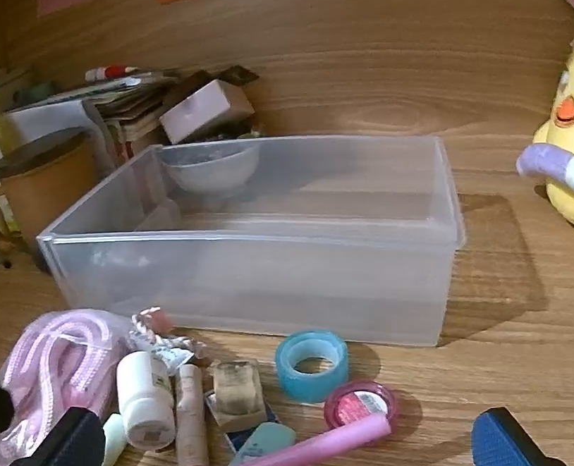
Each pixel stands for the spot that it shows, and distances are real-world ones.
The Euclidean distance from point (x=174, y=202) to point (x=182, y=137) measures 0.065 metres.
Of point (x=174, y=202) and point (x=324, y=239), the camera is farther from point (x=174, y=202).
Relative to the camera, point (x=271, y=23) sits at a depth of 0.414 metres.
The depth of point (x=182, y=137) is 0.413 metres.
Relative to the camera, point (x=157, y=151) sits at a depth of 0.384 metres.
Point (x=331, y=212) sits 0.373 metres from the camera.
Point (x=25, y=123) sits 0.370 metres from the camera.
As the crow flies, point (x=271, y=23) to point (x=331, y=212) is 0.211 metres.
